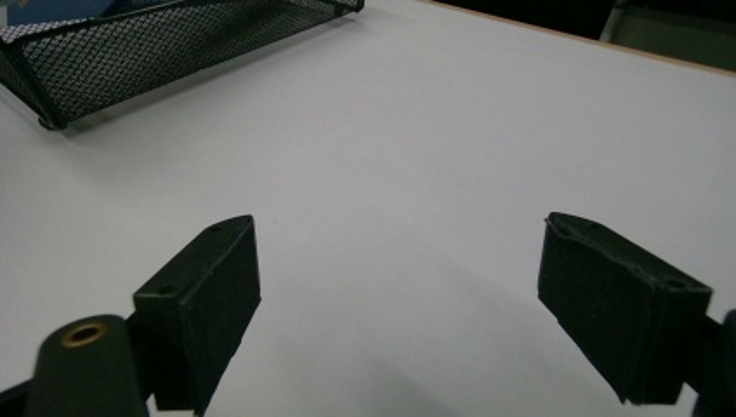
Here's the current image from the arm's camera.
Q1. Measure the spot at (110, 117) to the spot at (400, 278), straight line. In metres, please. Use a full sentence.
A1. The vector from the spot at (110, 117) to the spot at (400, 278) has a length of 0.232 metres.

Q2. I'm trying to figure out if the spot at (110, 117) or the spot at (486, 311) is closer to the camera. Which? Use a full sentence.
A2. When the spot at (110, 117) and the spot at (486, 311) are compared by distance to the camera, the closer is the spot at (486, 311).

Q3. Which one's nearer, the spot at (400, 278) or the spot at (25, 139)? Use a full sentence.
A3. Looking at the spot at (400, 278) and the spot at (25, 139), what sits nearer the lens is the spot at (400, 278).

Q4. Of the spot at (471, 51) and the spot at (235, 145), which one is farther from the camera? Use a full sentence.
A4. Comparing the spot at (235, 145) with the spot at (471, 51), the object at greater depth is the spot at (471, 51).

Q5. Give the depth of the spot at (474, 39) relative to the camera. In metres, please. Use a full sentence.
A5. The distance from the camera to the spot at (474, 39) is 0.370 metres.

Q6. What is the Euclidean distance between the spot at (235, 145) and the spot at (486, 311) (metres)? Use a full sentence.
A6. The estimated distance from the spot at (486, 311) to the spot at (235, 145) is 0.176 metres.

